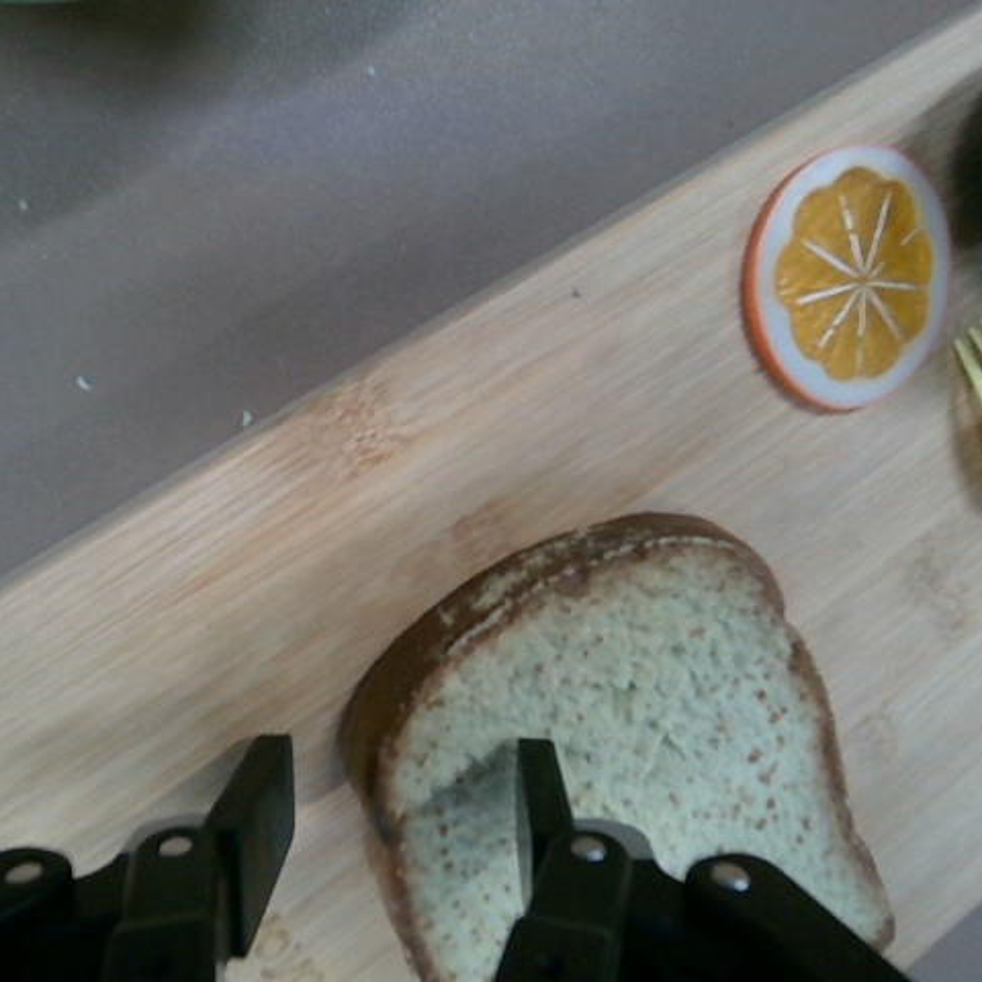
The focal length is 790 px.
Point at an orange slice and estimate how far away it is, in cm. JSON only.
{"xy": [850, 254], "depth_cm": 17.7}
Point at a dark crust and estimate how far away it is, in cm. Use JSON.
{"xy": [389, 690], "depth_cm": 15.7}
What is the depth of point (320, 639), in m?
0.160
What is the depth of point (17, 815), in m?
0.147
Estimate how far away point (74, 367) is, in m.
0.148
